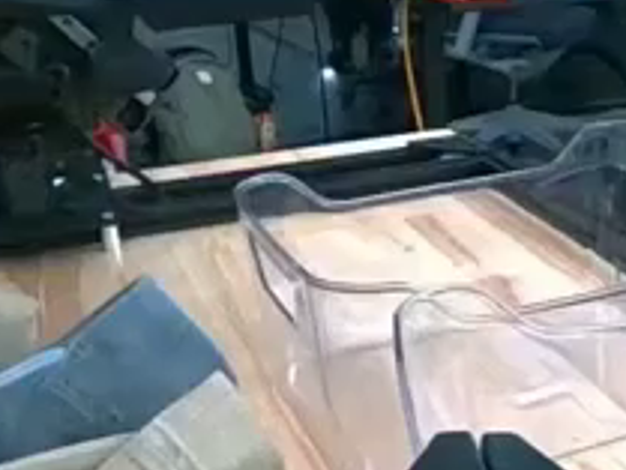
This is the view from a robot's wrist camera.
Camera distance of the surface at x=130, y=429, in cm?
Maybe 41.1 cm.
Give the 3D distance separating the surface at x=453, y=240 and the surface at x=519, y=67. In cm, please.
The distance is about 303.7 cm.
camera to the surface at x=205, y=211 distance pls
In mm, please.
782 mm.
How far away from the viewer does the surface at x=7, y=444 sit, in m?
Close to 0.393 m.
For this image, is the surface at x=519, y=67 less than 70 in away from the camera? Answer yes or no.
No
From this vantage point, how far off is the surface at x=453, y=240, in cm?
I'd say 70.9 cm.
